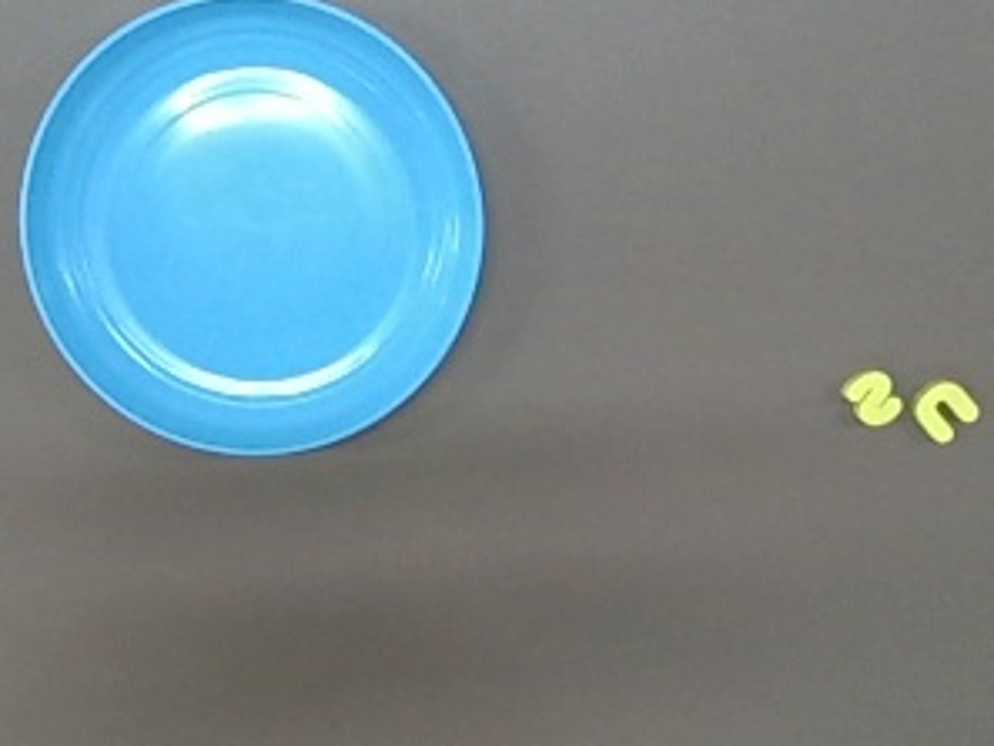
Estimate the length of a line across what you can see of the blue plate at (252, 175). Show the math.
Physical size ≈ 19.6 cm
Edge pixels: (21, 222), (480, 222)
Apparent size = 480 - 21 = 459 px
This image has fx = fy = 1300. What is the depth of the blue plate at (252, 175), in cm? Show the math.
Depth = focal length · physical size / apparent size = 1300 · 19.6 / 459 = 55.5 cm
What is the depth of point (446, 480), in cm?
59.1
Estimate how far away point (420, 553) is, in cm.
59.6
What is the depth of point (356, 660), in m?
0.605
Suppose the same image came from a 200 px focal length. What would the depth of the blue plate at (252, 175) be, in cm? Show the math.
Depth = focal length · physical size / apparent size = 200 · 19.6 / 459 = 8.5 cm
